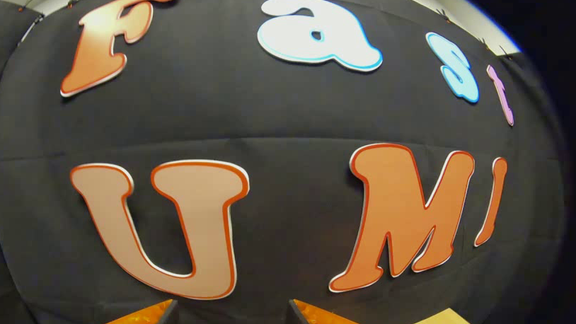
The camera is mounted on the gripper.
(1) Tell me the distance from the viewpoint to pixel [397, 139]. Measure in millimeters. Roughly is fine. Digits only.
Solution: 383
(2) Depth reading at pixel [137, 317] in millimeters? Roughly is fine. Digits only.
Solution: 73
(3) Looking at this photo, what's the depth of pixel [249, 120] in millimeters? Roughly is fine. Digits only.
Solution: 338
